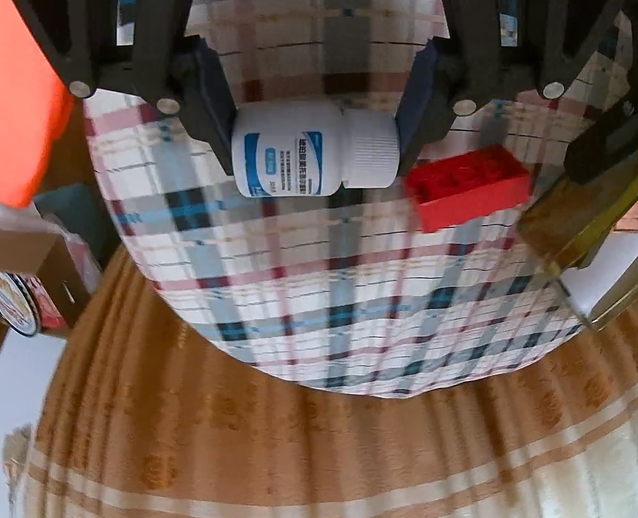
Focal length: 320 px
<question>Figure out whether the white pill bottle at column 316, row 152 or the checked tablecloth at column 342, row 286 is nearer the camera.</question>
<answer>the white pill bottle</answer>
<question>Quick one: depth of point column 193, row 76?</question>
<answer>roughly 6.5cm</answer>
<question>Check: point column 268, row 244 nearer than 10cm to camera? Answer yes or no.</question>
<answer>no</answer>
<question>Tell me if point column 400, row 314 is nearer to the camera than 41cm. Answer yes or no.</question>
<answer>yes</answer>
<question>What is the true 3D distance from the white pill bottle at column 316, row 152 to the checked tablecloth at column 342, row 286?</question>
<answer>roughly 12.7cm</answer>
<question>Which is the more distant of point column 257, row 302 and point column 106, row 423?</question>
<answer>point column 106, row 423</answer>
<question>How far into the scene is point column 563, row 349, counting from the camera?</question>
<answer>roughly 60.1cm</answer>
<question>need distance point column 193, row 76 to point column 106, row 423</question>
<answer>roughly 62.2cm</answer>
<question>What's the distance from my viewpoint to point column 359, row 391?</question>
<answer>roughly 32.9cm</answer>
